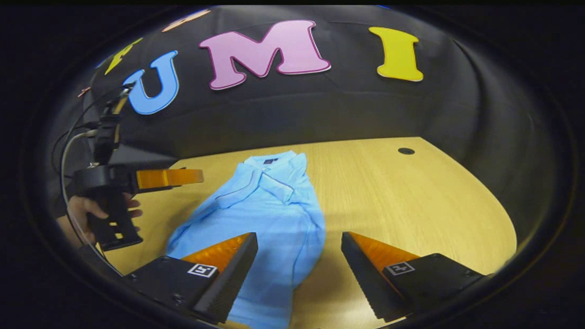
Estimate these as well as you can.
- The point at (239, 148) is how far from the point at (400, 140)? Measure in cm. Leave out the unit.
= 67.0
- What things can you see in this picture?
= There is a light blue shirt, a wooden table, black grippers with orange fingers, part of a hand, a dark curtain and colorful letters.
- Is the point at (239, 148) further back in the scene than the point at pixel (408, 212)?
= yep
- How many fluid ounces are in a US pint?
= 16 fluid ounces
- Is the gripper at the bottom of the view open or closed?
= It is open, with its two jaws apart.
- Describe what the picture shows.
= A fisheye view shows grippers around a light-colored wooden tabletop with a piece of clothing on it, in front of a dark backdrop decorated with big letters.
